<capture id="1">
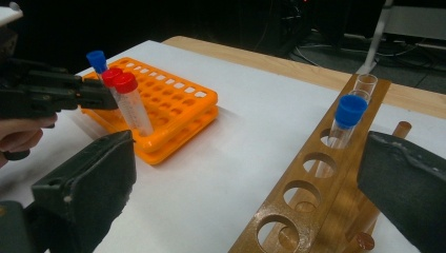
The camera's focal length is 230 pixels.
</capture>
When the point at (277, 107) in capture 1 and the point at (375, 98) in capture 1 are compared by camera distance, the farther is the point at (277, 107) in capture 1.
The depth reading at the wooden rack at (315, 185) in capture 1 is 14.7 cm.
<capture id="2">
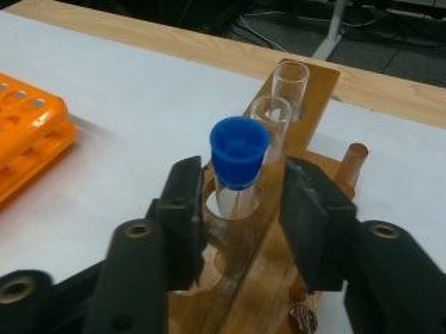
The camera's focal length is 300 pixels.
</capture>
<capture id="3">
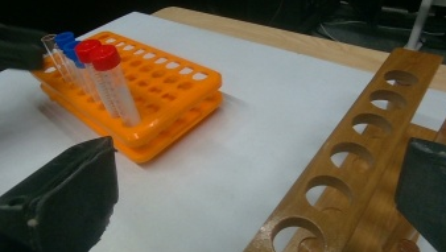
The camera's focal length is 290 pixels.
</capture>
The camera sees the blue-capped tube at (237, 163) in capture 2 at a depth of 6.7 cm.
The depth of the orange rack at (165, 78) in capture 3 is 31.5 cm.
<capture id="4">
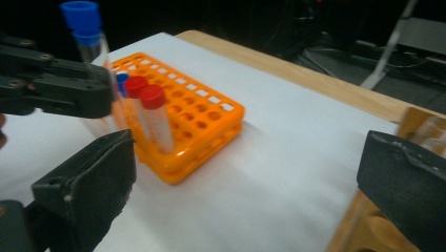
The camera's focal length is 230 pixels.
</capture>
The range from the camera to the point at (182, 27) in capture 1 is 156.8 cm.
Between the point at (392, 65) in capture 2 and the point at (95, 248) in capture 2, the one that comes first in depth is the point at (95, 248) in capture 2.
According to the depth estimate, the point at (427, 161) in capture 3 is 7.3 cm from the camera.
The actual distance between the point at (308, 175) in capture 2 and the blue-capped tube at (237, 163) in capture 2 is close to 3.0 cm.
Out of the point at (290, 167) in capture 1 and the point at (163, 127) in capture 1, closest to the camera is the point at (290, 167) in capture 1.
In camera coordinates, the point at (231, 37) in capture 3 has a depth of 47.8 cm.
